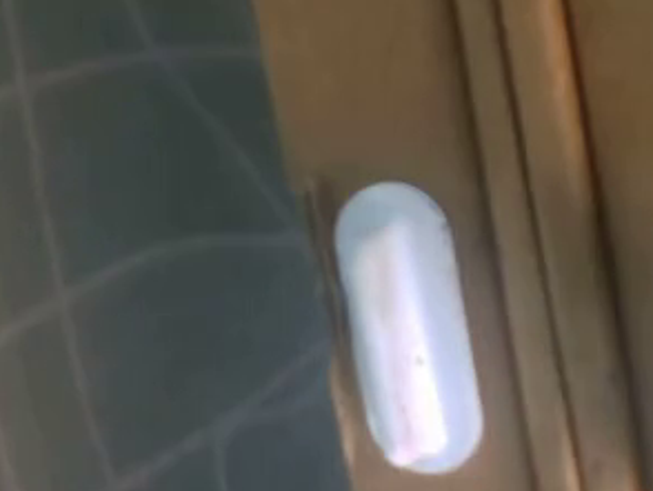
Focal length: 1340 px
Say the depth of the spot at pixel (620, 336).
Roughly 16.7 cm.
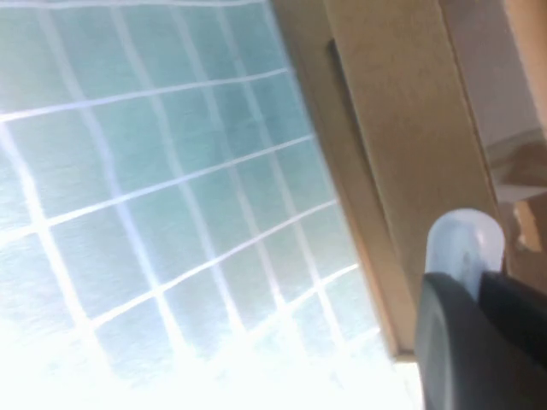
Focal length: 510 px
Say the depth of the spot at pixel (262, 122).
Roughly 34.5 cm.
